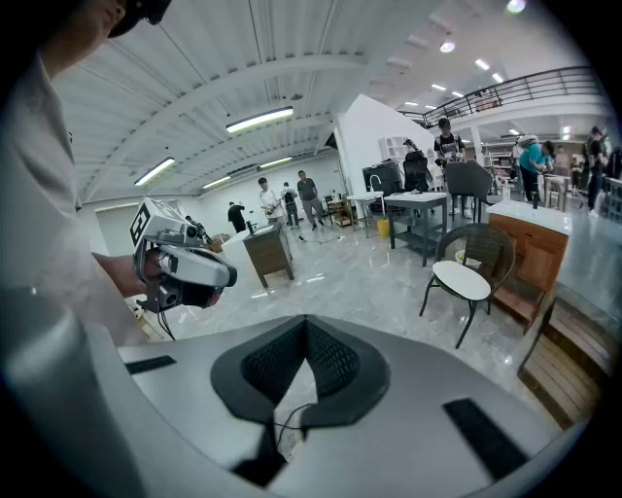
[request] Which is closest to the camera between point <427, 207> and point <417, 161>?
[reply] Point <427, 207>.
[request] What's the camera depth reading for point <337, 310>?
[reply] 1.28 m.
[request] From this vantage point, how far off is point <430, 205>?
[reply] 1.21 m.
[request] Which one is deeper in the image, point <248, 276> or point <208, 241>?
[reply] Point <208, 241>.
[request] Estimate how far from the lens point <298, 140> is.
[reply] 4.17 m.
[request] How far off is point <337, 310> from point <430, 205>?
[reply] 1.40 m.
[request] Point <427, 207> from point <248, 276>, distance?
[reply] 2.73 m.
